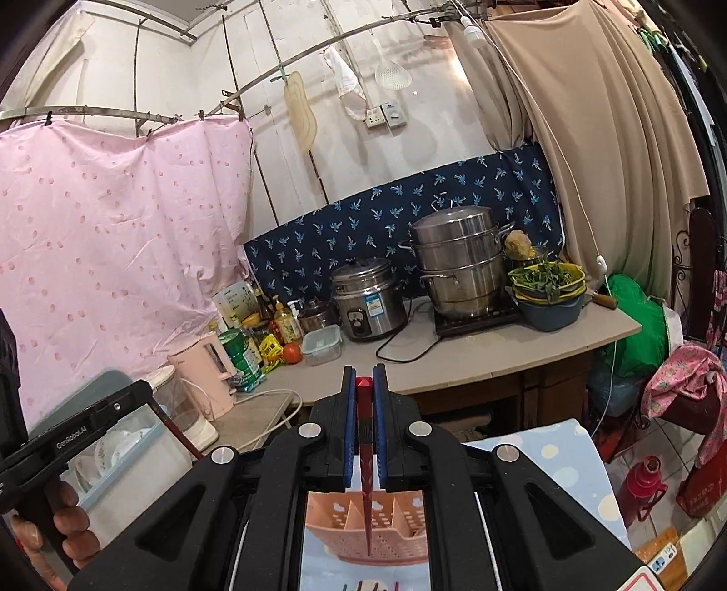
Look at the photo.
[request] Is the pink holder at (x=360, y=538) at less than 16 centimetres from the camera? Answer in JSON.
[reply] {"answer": false}
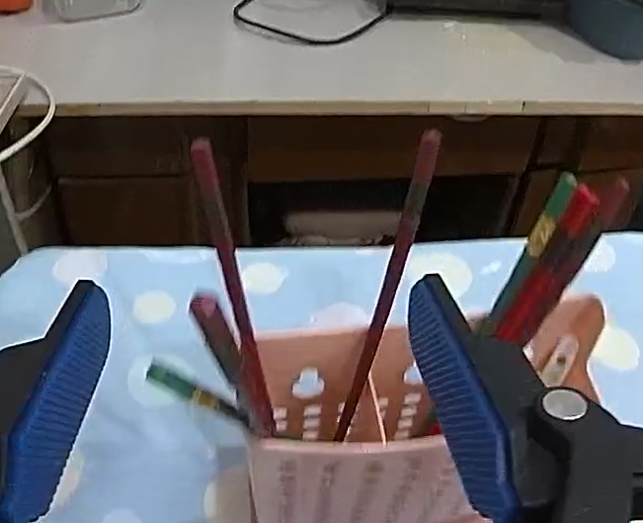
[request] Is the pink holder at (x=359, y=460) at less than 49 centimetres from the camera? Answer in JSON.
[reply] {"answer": true}
